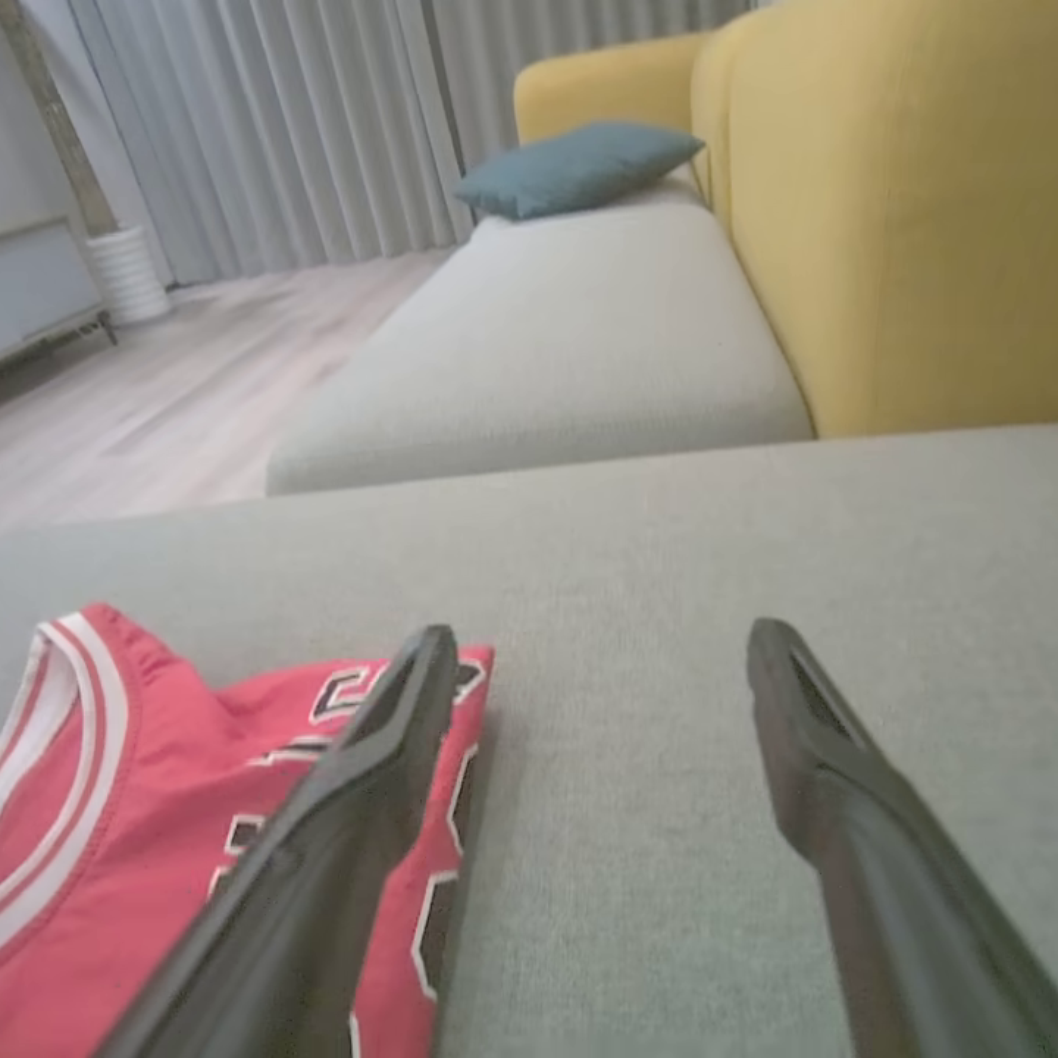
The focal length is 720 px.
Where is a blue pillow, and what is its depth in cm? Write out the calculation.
Location: (573, 171)
Endpoints: (472, 205), (687, 134)
Span in pixels = √((687 - 472)² + (205 - 134)²) = 226 px
Real span ≈ 52.3 cm
Depth = focal length · real span / span in pixels = 720 · 52.3 / 226 = 166.6 cm
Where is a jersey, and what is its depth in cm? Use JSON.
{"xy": [137, 776], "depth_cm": 25.9}
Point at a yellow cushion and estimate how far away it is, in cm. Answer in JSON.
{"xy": [1011, 159], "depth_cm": 47.5}
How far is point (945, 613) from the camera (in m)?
0.320
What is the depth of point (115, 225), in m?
3.019
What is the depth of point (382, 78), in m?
3.199
